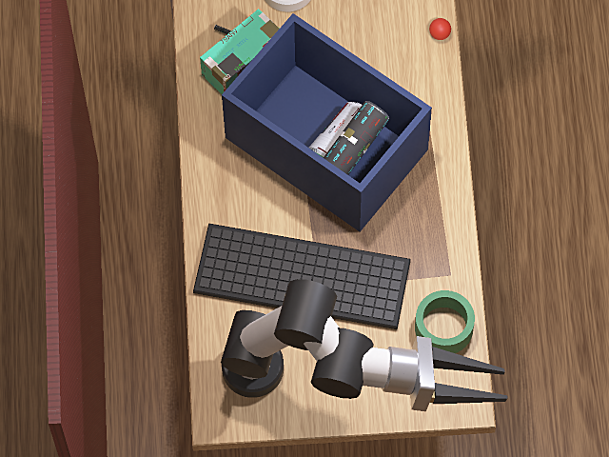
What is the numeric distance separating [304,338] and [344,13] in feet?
2.710

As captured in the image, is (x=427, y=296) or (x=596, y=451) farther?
(x=596, y=451)

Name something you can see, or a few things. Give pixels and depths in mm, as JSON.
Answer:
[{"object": "can", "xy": [357, 137], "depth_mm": 4306}]

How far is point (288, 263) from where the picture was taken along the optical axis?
14.210ft

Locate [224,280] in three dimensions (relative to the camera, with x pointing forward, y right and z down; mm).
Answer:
(4322, -139, 89)

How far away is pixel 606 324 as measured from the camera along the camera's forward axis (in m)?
5.218

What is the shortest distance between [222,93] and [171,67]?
1005 mm

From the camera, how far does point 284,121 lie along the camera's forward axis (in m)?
4.455

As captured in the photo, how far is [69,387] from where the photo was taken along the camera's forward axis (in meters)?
4.268

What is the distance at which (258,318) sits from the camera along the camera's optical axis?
413.8cm

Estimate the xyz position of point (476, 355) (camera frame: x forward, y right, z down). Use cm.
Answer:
(427.9, 29.3, 21.7)

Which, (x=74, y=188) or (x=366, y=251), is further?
(x=74, y=188)

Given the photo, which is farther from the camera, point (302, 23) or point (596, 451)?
point (596, 451)

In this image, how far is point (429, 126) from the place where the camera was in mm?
4342

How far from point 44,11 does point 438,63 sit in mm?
714

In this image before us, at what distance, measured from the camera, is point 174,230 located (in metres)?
5.309

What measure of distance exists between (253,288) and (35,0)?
1450 millimetres

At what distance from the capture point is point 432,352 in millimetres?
4020
